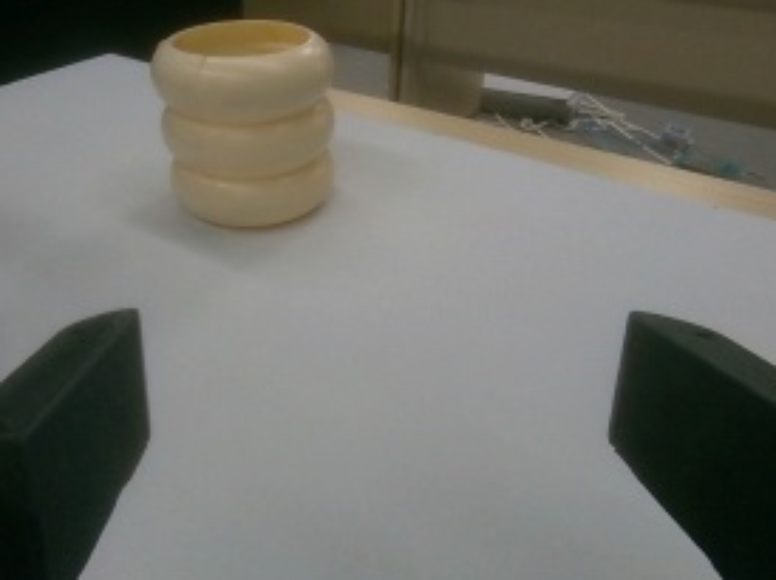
(1) Determine whether the cream ringed pot near (x=242, y=72) is wider than 0.17m. Write 1 for yes and 0 for no.
Solution: 0
(2) Estimate depth: the cream ringed pot near (x=242, y=72).
Solution: 0.311m
